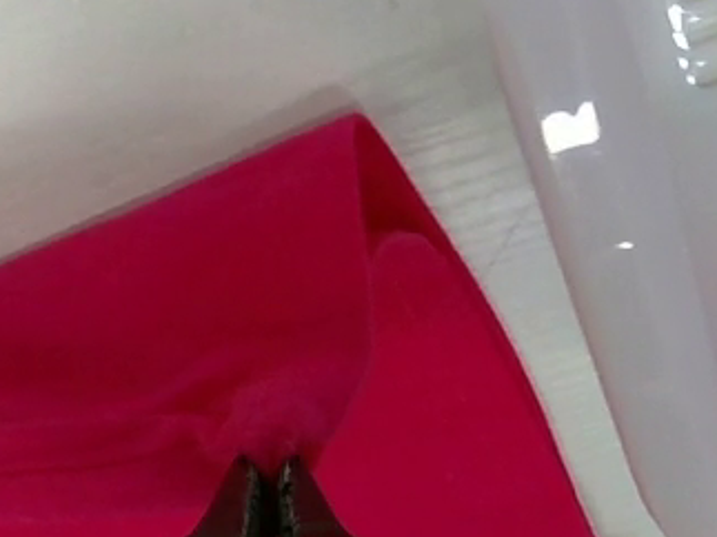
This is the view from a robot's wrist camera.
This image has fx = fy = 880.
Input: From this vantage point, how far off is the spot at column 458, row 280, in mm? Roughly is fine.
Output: 218
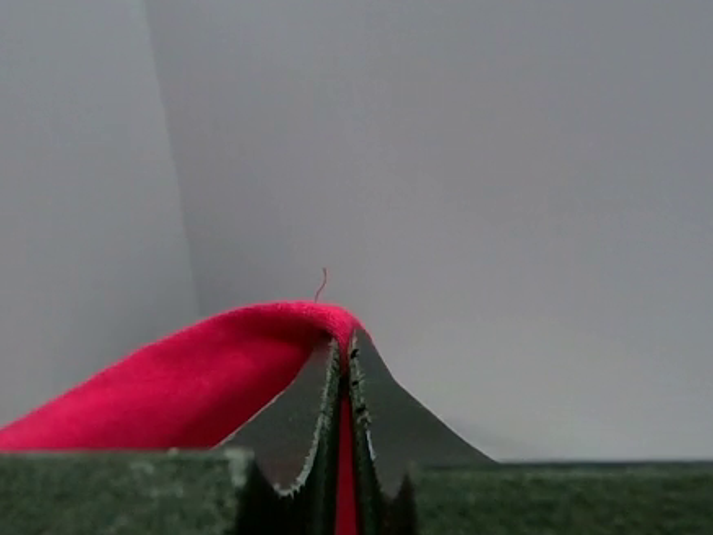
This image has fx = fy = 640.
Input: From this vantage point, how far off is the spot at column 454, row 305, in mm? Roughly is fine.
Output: 911
